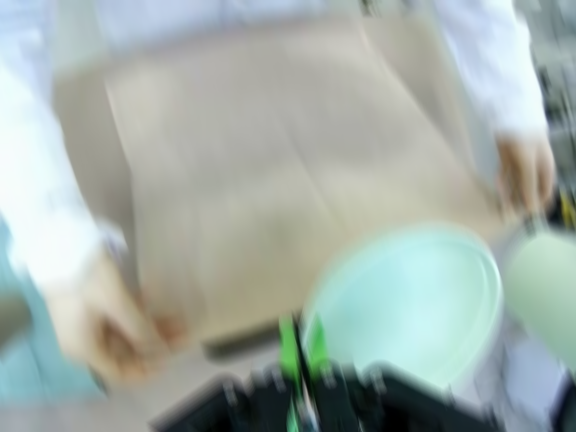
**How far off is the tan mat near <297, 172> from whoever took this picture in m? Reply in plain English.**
The tan mat near <297, 172> is at a depth of 0.396 meters.

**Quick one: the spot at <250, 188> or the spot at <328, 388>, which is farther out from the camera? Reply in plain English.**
Of the spot at <328, 388> and the spot at <250, 188>, the more remote from the camera is the spot at <250, 188>.

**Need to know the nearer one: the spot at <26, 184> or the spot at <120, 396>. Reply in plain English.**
Between the spot at <120, 396> and the spot at <26, 184>, the nearer to the camera turns out to be the spot at <26, 184>.

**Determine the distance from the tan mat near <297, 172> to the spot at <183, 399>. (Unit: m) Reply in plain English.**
Measured in 3D, the distance from the tan mat near <297, 172> to the spot at <183, 399> is 0.364 meters.

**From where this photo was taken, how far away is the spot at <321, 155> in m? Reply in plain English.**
The spot at <321, 155> is at a depth of 0.406 meters.

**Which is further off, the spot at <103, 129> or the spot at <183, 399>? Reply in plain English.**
Of the spot at <103, 129> and the spot at <183, 399>, the camera is farther from the spot at <183, 399>.

